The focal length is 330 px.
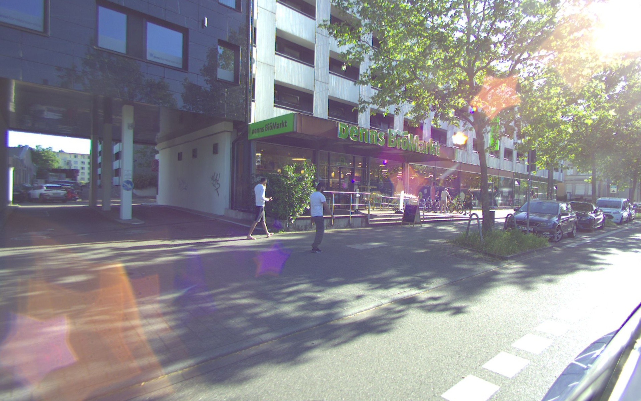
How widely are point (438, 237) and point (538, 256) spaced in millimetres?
3187

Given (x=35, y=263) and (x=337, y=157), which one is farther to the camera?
(x=337, y=157)

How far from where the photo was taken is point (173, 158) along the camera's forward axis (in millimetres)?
20778

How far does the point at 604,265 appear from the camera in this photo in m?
7.63

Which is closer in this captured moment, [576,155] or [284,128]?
[284,128]

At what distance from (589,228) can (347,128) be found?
13.4 metres

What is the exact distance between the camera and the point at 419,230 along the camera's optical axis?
43.0ft

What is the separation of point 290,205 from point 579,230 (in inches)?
556

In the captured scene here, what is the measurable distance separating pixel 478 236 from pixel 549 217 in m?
4.10

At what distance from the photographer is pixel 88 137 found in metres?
20.9

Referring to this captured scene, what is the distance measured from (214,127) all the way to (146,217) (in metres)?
4.93

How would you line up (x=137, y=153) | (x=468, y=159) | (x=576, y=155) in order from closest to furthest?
(x=576, y=155), (x=468, y=159), (x=137, y=153)

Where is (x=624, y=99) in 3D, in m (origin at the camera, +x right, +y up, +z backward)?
(17.59, 5.36, -18.91)

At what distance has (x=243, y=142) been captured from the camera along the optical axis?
14.8m

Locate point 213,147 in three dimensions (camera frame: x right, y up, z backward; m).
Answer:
(-4.94, 2.26, -15.94)

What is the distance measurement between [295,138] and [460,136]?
26019mm

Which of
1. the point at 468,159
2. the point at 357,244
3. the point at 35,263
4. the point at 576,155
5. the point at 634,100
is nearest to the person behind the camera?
the point at 35,263

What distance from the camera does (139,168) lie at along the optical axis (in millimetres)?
53648

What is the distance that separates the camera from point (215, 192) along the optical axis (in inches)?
624

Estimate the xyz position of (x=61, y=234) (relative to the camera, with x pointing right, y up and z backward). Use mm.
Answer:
(-7130, -1005, -9295)

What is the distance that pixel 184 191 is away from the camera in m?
19.2

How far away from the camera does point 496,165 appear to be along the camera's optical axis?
1462 inches

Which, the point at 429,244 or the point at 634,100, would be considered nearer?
the point at 429,244
